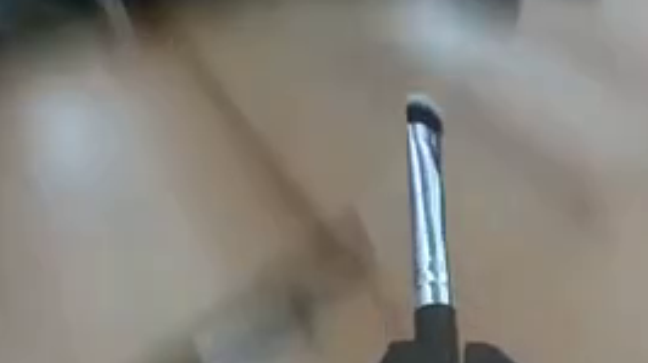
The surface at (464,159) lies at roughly 293 millimetres from the camera.
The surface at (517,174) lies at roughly 279 millimetres from the camera.
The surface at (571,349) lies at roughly 210 millimetres from the camera.
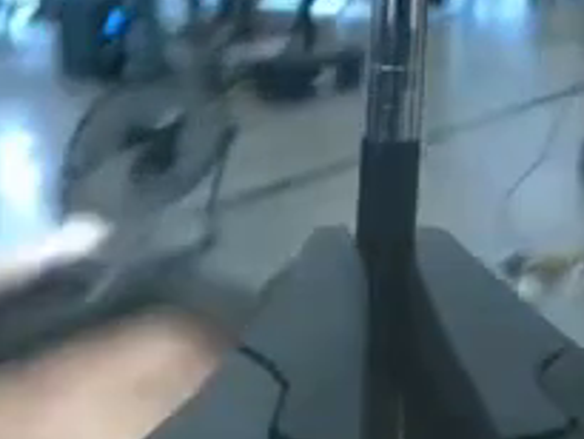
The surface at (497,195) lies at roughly 3008 millimetres from the camera.
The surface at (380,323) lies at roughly 94 millimetres from the camera.
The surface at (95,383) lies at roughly 509 millimetres from the camera.
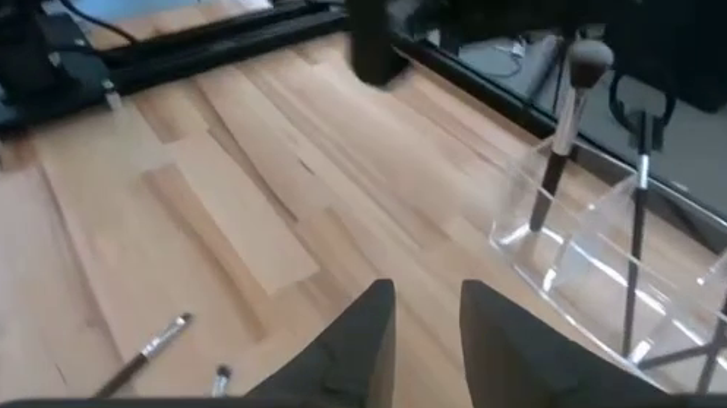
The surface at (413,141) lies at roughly 448 millimetres from the camera.
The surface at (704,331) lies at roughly 301 millimetres from the camera.
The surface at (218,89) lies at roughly 507 millimetres from the camera.
